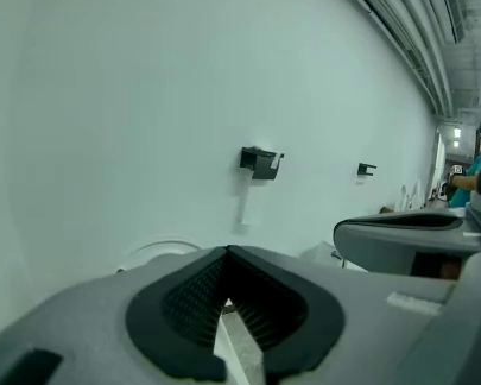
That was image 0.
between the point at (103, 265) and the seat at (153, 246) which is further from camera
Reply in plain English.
The point at (103, 265), it's more distant.
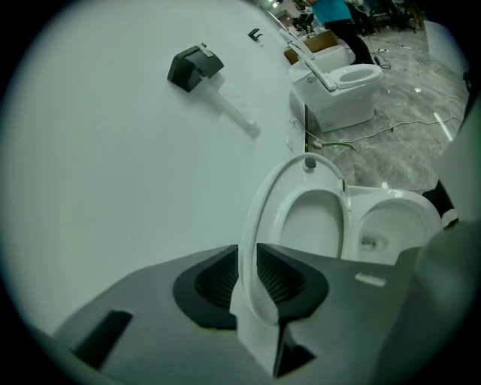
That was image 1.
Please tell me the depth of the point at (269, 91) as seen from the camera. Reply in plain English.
Depth: 626 mm.
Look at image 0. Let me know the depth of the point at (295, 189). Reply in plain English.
About 1082 mm from the camera.
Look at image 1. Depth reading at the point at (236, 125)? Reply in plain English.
That's 453 mm.
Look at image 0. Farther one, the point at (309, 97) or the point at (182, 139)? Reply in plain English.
The point at (309, 97) is the farther one.
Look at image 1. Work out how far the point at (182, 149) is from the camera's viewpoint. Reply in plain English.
About 319 mm.
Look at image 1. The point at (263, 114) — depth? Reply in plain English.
Roughly 576 mm from the viewpoint.
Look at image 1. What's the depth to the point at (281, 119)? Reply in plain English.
I'd estimate 698 mm.
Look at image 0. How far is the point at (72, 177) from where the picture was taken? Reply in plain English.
The point at (72, 177) sits about 538 mm away.
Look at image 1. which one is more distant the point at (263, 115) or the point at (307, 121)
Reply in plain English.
The point at (307, 121) is the farther one.
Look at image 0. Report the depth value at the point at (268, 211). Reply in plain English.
1034 mm or so.
